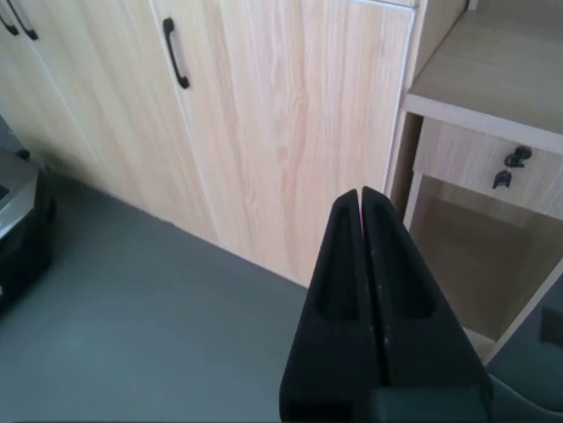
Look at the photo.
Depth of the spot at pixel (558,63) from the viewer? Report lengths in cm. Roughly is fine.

57

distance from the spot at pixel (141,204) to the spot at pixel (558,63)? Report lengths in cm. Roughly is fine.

102

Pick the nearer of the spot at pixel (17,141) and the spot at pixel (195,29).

spot at pixel (195,29)

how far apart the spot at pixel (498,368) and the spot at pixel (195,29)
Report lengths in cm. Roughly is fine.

102

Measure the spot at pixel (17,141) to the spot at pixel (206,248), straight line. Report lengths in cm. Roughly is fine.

81

